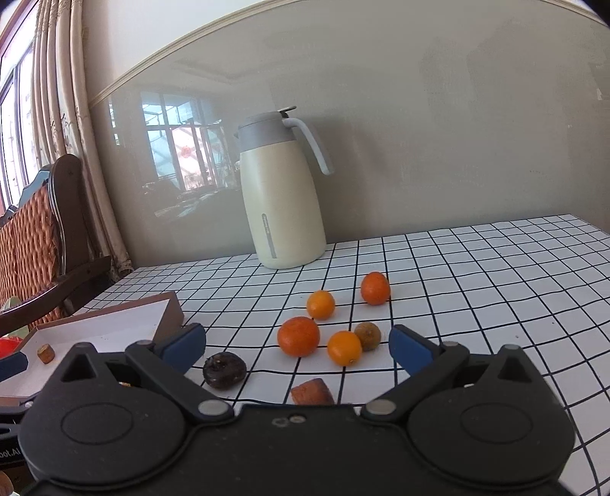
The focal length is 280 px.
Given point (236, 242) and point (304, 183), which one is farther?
point (236, 242)

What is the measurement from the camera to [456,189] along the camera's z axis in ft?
1.614

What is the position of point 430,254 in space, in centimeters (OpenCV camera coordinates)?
(20.9, -0.8, 42.1)

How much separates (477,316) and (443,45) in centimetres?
50.7

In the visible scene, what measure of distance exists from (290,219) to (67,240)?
0.630 m

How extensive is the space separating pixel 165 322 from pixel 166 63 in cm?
61.8

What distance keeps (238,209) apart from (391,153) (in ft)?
1.147

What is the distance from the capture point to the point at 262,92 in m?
0.514

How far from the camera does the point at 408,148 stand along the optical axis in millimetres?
490

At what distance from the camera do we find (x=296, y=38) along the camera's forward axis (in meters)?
0.451

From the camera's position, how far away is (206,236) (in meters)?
0.667

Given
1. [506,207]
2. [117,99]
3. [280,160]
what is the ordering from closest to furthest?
[280,160]
[506,207]
[117,99]

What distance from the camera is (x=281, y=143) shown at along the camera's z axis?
43.4cm

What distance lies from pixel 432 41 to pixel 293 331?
0.576 metres

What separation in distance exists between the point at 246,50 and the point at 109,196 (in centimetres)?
56.9

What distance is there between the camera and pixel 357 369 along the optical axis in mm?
238

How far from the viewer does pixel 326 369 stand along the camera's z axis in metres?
0.248

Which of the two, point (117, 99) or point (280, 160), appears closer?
point (280, 160)

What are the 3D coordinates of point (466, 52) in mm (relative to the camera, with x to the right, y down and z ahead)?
(334, -410, 377)

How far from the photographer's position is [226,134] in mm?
565

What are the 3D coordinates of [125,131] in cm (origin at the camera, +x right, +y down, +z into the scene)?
(-47.4, -34.8, 61.6)

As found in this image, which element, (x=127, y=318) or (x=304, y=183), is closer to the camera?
(x=127, y=318)

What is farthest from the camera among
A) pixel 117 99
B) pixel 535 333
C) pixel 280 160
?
pixel 117 99
